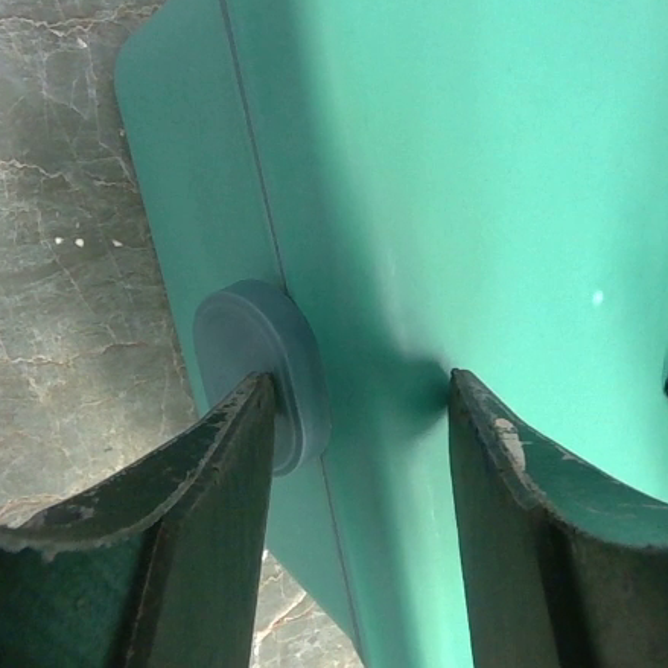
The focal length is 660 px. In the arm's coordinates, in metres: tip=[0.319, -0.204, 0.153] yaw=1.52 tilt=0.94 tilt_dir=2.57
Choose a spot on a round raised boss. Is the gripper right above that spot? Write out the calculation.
Round raised boss: at (247, 349)
Going straight down, the gripper lands at: (360, 386)
Offset right in the image ≈ -0.019 m
Offset up in the image ≈ 0.008 m
Image right, in the arm's axes = (cos(yaw), sin(yaw)) = (cos(1.52), sin(1.52)) = (0.051, 0.999)
Image up, in the arm's axes = (-sin(yaw), cos(yaw)) = (-0.999, 0.051)
Move = offset right × image right + offset up × image up = -0.019 × (0.051, 0.999) + 0.008 × (-0.999, 0.051) = (-0.009, -0.019) m
Goal = tip + move = (0.319, -0.204) + (-0.009, -0.019) = (0.310, -0.223) m
Length of the move = √((-0.009)² + (-0.019)²) = 0.021 m
Lined up (within 0.02 m)? 0.021 ≥ 0.02, so no
